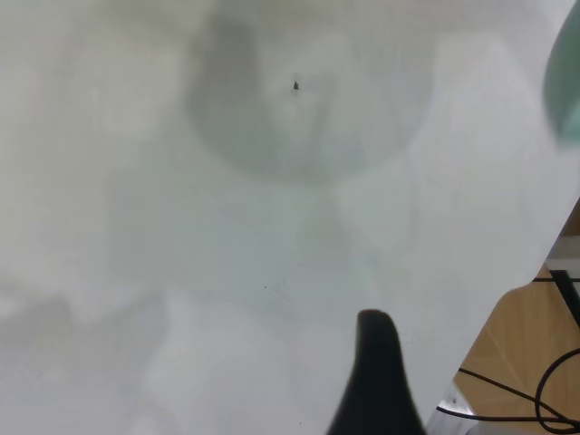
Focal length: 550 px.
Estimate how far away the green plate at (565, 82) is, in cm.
54.0
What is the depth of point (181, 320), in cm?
28.0
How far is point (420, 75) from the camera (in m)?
0.405
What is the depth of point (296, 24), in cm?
33.7
